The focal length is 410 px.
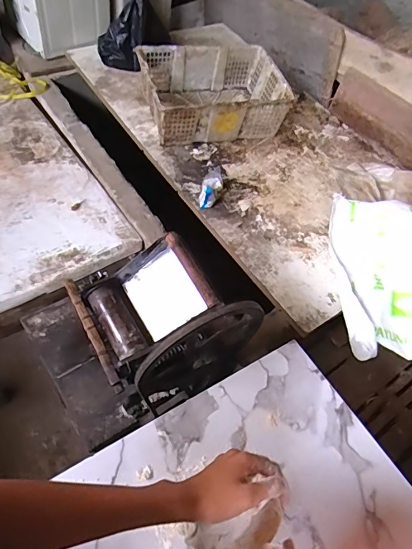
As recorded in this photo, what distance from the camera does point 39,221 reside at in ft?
3.802

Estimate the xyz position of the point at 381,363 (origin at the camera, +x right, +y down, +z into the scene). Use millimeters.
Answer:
(512, 260, 1208)

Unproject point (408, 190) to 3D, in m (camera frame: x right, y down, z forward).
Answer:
(0.639, -0.264, 1.302)

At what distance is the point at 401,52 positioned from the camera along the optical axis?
1364 mm

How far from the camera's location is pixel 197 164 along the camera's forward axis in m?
1.356

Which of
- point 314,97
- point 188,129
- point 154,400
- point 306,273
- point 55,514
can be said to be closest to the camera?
point 55,514

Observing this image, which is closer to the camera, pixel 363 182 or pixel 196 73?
pixel 363 182

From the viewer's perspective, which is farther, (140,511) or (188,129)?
(188,129)

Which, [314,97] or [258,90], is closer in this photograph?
[258,90]

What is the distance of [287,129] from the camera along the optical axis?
4.995 feet

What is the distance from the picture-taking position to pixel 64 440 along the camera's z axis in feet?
4.547

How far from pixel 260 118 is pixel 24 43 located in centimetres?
100.7

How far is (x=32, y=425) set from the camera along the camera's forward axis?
4.536ft

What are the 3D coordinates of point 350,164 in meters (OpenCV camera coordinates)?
(0.491, -0.374, 1.404)

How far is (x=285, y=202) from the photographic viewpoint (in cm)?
130.6

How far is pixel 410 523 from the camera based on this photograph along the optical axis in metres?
0.643

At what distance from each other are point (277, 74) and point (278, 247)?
68.9 centimetres

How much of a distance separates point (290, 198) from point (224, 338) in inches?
28.29

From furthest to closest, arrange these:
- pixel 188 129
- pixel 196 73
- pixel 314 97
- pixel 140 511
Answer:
pixel 314 97, pixel 196 73, pixel 188 129, pixel 140 511

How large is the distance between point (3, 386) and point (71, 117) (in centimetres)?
98.9

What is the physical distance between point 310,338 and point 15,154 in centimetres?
108.4

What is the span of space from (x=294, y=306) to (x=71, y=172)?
794 mm

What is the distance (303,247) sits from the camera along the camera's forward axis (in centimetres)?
120.4
